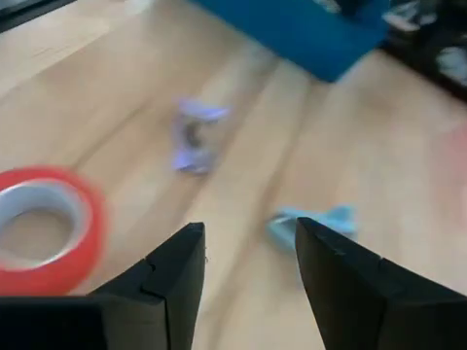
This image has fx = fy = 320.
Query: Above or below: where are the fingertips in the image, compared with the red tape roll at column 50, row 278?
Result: Above.
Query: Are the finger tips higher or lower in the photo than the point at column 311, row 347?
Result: Higher.
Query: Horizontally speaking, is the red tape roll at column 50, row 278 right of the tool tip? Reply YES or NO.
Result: NO.
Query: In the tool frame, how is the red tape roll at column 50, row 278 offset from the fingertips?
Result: Left 8.3 cm; down 3.2 cm; forward 1.4 cm.
